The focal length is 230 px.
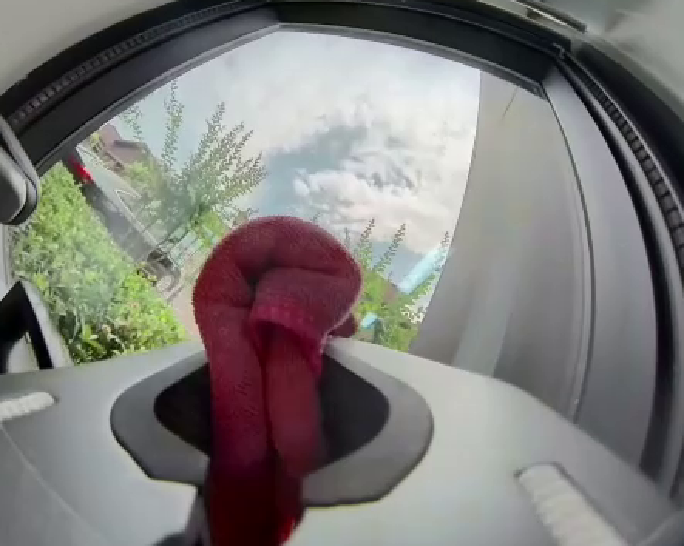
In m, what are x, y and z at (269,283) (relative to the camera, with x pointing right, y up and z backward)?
(-0.024, -0.004, -0.075)

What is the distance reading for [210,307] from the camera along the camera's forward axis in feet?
0.230

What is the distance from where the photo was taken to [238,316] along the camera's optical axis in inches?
2.83

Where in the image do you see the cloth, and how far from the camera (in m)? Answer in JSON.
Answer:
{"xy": [272, 296], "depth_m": 0.072}

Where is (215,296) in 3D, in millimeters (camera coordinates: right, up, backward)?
(-41, -9, -71)

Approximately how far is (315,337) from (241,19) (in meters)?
0.641

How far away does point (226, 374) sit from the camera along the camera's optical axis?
6.6 centimetres

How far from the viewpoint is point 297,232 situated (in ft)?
0.265

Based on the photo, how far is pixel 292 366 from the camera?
74mm

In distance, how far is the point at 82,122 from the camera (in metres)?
0.172

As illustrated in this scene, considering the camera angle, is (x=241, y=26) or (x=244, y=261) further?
(x=241, y=26)

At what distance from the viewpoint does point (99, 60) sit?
0.442 ft

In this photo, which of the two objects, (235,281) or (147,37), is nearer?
(235,281)

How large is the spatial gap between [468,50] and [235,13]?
19.98 inches

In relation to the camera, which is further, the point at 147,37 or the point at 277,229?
the point at 147,37

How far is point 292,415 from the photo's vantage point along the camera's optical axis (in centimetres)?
7.3

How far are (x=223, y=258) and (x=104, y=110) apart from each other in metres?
0.440

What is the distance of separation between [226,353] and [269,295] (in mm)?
23

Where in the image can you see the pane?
[377, 173]
